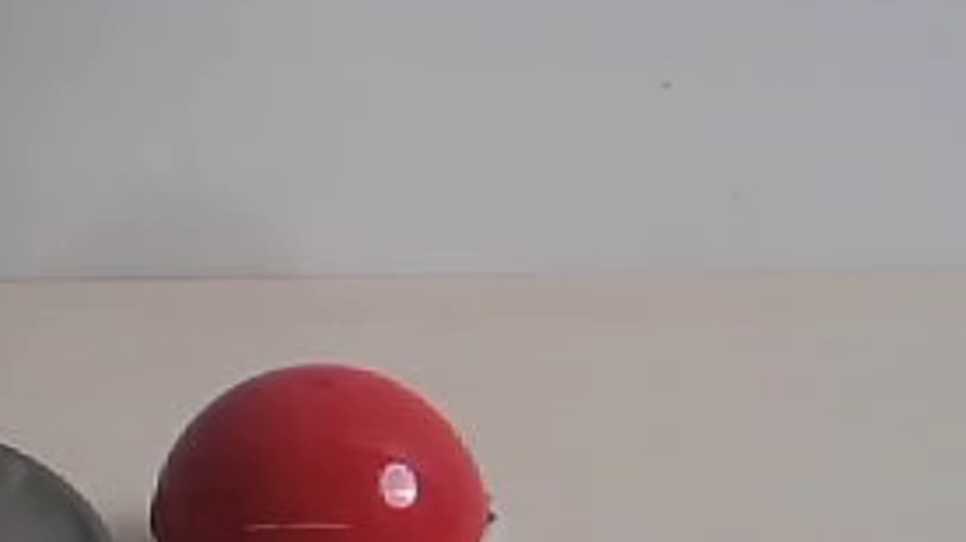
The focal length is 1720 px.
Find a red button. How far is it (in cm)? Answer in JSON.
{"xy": [316, 491], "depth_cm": 45.0}
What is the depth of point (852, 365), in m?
0.640
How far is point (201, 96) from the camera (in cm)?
69.5
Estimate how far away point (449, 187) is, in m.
0.707
